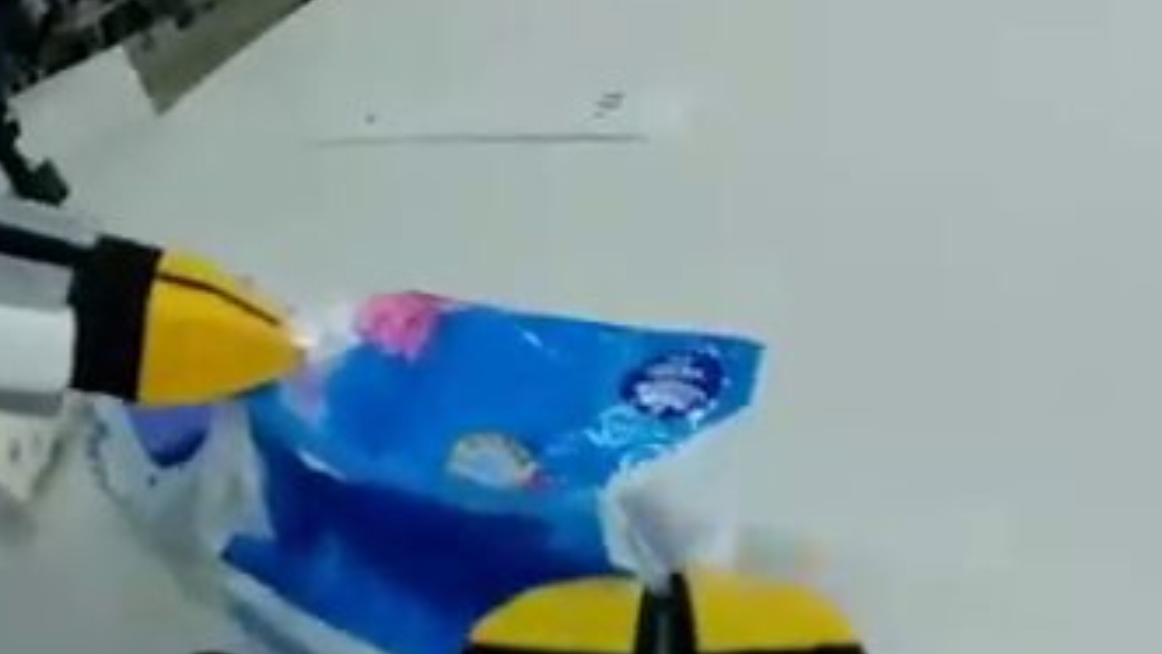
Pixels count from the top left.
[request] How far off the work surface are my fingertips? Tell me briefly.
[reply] The tips are 6.5 centimetres up.
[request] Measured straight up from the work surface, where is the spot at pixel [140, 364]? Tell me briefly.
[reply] Its height is 10.8 centimetres.
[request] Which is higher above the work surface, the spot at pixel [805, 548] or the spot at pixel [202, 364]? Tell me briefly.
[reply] The spot at pixel [202, 364] is higher.
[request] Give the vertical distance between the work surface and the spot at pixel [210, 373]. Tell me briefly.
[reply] Its height is 9.4 centimetres.
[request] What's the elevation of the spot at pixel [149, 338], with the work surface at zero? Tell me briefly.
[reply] It's 11.2 centimetres up.
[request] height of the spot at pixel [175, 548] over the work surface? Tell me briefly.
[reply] It's 0.0 centimetres up.
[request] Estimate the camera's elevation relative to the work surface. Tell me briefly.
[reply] The camera is at 18.7 centimetres.
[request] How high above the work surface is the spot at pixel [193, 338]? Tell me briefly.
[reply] It's 10.4 centimetres up.
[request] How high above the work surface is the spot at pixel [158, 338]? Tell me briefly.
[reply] It's 11.0 centimetres up.
